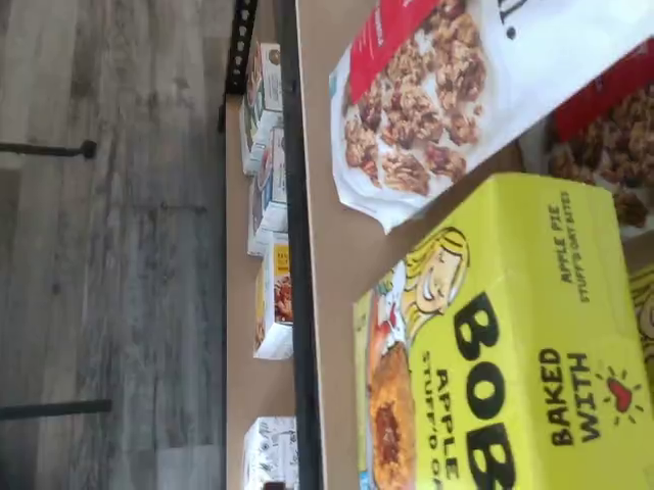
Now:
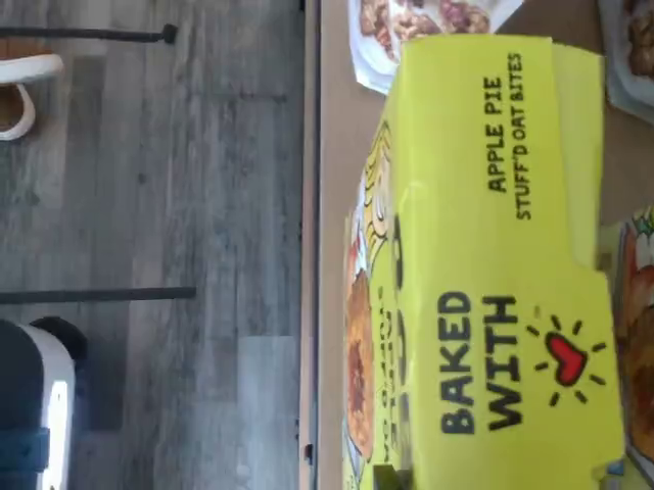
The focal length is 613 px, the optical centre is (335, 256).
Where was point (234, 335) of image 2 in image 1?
[153, 448]
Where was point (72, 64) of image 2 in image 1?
out of view
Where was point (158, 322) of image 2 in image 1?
[71, 438]
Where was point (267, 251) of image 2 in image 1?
[188, 359]
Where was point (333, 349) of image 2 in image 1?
[337, 431]
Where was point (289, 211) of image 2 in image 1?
[210, 318]
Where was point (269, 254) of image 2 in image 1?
[190, 362]
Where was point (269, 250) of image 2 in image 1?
[190, 357]
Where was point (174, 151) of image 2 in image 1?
[91, 261]
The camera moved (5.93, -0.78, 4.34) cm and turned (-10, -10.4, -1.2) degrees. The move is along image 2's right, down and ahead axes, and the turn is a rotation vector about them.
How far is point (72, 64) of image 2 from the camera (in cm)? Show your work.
Same point in image 1: out of view, so can't triangulate
Depth: about 108.7 cm
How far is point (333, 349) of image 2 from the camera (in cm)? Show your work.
Same point in image 1: (337, 431)
Lens distortion: small
Corrected for the turn = (337, 431) rotated by (10, 10.4, 1.2) degrees = (445, 323)
Shift in x = 445 - 333 = 112 px
Pixels from centre = 445 - 335 = 110 px
Depth = (focal length * move right - pixels from centre * move ahead) / shift = (613 * 5.93 - 110 * 4.34) / 112 = (3635.09 - 477.4) / 112 = 3157.69 / 112 = 28.2 cm
